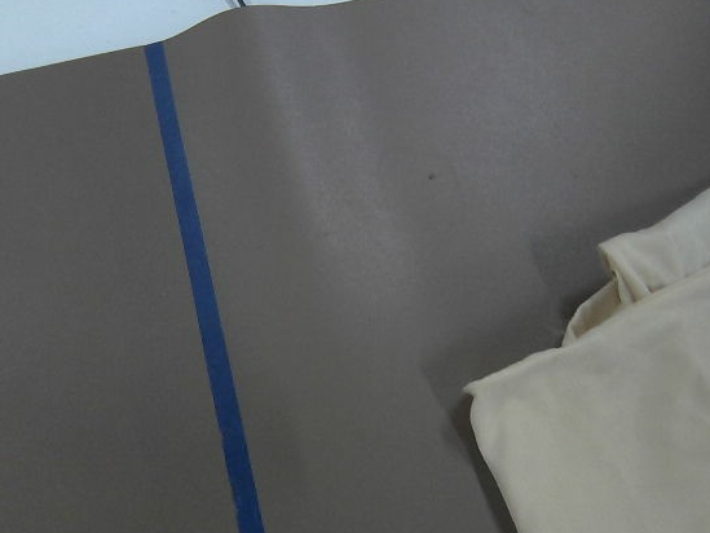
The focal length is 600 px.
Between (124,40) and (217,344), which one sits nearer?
(217,344)

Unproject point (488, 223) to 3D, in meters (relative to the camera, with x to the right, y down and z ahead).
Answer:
(0.065, -0.021, 0.296)

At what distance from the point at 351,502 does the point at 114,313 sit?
0.137 metres

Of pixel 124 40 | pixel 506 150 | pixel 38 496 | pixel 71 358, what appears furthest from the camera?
pixel 124 40

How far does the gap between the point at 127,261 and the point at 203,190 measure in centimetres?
5.0

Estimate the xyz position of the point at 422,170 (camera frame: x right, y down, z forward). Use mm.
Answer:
(34, -49, 306)

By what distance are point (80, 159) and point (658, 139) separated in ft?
0.971

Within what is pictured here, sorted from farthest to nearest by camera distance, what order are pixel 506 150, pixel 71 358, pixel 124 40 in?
pixel 124 40, pixel 506 150, pixel 71 358

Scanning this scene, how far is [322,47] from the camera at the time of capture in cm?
33.1

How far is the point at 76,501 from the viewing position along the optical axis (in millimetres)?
250

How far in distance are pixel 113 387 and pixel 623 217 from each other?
255 mm

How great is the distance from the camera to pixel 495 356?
273 millimetres

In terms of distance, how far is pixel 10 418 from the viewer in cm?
26.1

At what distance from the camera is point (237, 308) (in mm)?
279

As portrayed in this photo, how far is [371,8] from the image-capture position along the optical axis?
0.340 meters

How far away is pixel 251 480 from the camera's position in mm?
253

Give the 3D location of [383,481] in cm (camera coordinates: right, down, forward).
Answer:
(1.2, 9.2, 25.4)

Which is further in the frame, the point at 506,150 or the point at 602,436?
the point at 506,150

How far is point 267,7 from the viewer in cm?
33.7

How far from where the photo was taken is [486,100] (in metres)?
0.320

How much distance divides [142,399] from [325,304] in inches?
3.59

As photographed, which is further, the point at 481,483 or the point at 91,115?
the point at 91,115

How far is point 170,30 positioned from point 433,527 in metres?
0.296
